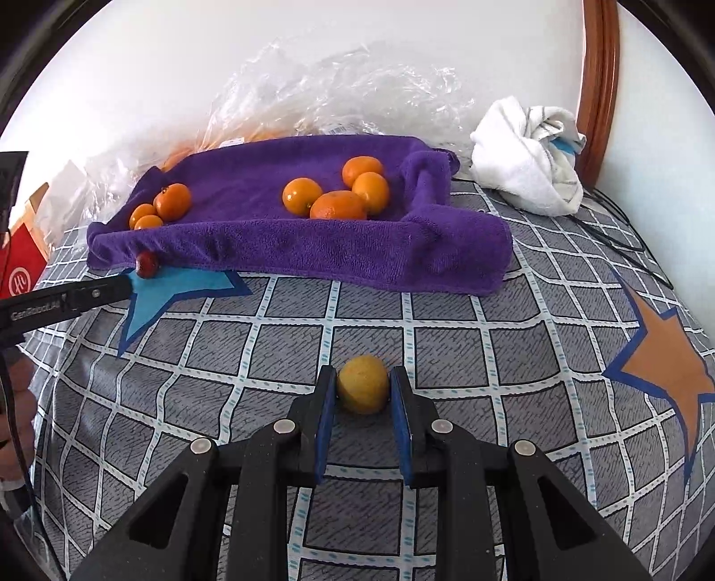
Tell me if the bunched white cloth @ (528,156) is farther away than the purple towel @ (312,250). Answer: yes
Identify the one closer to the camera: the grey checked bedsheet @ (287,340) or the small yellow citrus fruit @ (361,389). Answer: the small yellow citrus fruit
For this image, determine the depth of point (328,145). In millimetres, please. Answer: roughly 291 mm
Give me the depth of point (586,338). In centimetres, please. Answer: roughly 12.7 cm
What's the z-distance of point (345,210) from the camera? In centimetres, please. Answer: roughly 17.6 cm
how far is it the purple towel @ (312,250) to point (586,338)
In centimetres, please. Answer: roughly 17.9 cm
